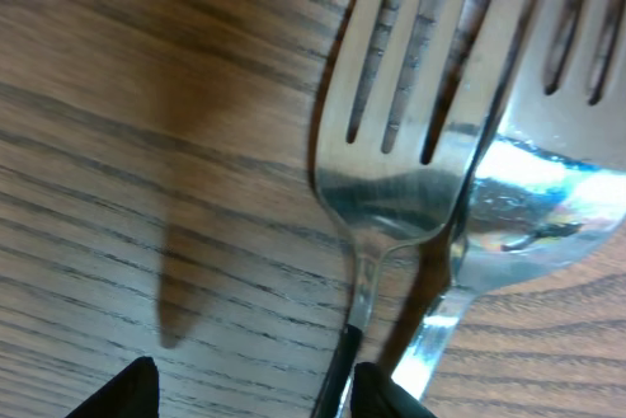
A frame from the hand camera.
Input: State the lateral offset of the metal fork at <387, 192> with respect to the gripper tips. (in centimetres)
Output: Roughly 2.6 cm to the right for the metal fork at <387, 192>.
